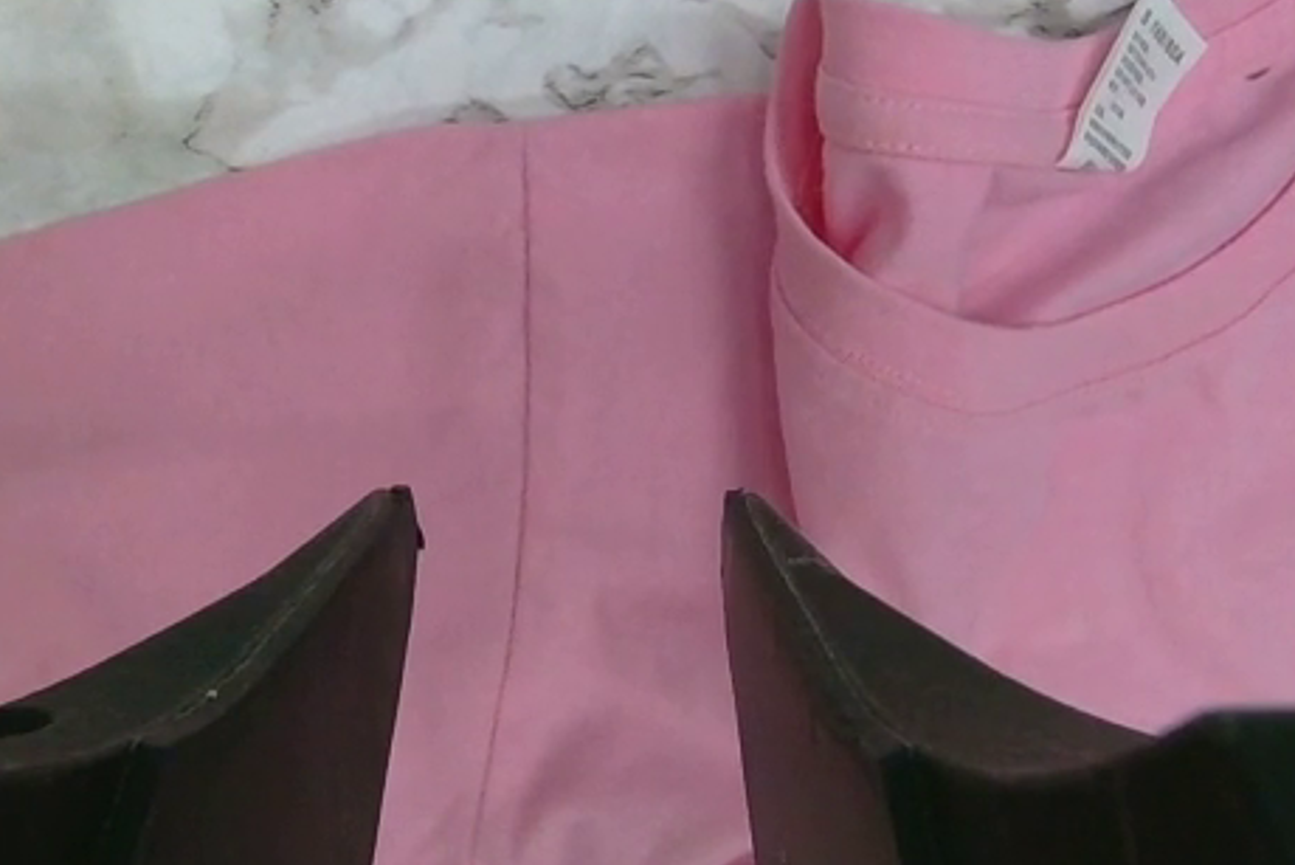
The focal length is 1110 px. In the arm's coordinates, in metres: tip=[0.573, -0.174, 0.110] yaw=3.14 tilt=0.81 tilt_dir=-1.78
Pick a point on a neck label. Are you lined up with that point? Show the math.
Neck label: at (1133, 83)
Where the gripper would land, going straight down: (500, 433)
Error right in the picture ≈ 0.135 m
Error up in the picture ≈ 0.073 m
Picture right, in the arm's axes = (cos(yaw), sin(yaw)) = (cos(3.14), sin(3.14)) = (-1.000, 0.002)
Picture up, in the arm's axes = (-sin(yaw), cos(yaw)) = (-0.002, -1.000)
Move = error right × picture right + error up × picture up = 0.135 × (-1.000, 0.002) + 0.073 × (-0.002, -1.000) = (-0.135, -0.073) m
New position = tip + move = (0.573, -0.174) + (-0.135, -0.073) = (0.438, -0.247) m
Distance to move = √((-0.135)² + (-0.073)²) = 0.153 m
Lined up (within 0.02 m)? 0.153 ≥ 0.02, so no
